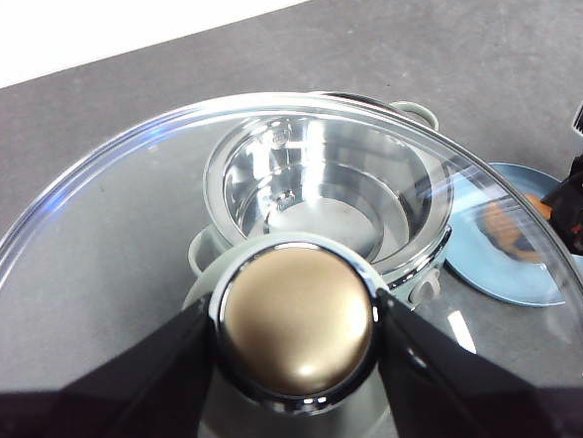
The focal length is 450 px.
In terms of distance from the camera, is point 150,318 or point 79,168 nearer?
point 79,168

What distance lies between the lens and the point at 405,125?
191mm

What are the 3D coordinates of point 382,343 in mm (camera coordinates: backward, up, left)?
(-114, -31, -23)

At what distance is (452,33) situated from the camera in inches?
31.41

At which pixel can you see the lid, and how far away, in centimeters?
(101,224), 57.1 centimeters

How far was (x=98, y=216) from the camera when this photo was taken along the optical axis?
0.58m

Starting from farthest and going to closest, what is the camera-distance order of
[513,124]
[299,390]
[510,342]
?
[513,124], [510,342], [299,390]

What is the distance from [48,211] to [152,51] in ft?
2.39

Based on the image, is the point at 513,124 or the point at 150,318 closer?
the point at 150,318

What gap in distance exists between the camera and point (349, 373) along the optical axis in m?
0.10

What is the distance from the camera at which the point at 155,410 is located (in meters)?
0.08

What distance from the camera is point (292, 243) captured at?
118 millimetres

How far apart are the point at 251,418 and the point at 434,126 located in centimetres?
44.6

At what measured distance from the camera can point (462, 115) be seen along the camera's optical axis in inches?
26.41

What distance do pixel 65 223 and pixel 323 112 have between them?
0.49 meters

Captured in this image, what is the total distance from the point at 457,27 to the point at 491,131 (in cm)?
27.0

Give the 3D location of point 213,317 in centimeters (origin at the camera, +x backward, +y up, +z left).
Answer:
(-11.5, -2.5, 2.0)

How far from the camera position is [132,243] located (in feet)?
1.82
